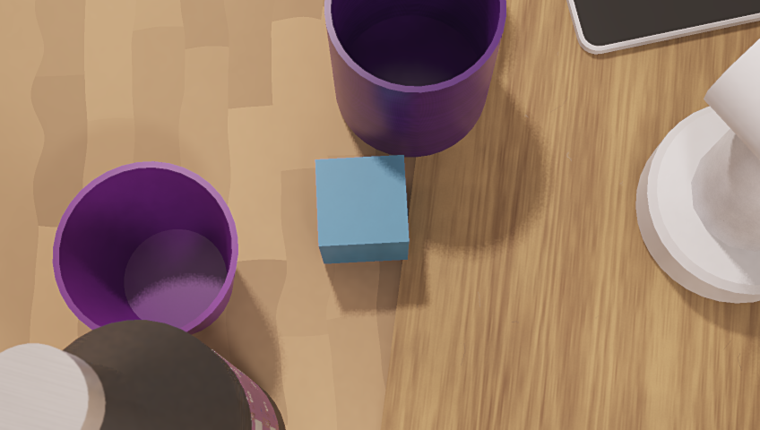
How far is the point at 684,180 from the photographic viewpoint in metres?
0.562

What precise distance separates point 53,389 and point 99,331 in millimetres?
112

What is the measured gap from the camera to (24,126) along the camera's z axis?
0.611m

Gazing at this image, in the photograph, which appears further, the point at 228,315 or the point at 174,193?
the point at 228,315

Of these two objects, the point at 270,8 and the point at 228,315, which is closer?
the point at 228,315

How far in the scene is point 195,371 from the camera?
1.231 ft

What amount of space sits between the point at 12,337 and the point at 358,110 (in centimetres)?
22.1

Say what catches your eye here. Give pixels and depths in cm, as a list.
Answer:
- block (362, 209): 54.9 cm

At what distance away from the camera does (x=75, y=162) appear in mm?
606

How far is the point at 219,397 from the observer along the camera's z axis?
380 millimetres

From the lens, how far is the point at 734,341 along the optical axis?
22.72 inches

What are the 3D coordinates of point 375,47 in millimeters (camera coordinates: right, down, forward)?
(-3, -94, 614)

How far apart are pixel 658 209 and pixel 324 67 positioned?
0.654 ft

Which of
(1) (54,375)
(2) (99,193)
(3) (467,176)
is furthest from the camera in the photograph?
(3) (467,176)

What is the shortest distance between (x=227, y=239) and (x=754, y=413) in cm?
28.5

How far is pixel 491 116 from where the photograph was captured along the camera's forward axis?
0.608 meters

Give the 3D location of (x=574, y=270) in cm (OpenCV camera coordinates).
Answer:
(10.4, 3.0, 58.7)

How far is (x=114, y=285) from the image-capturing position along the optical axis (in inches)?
22.53
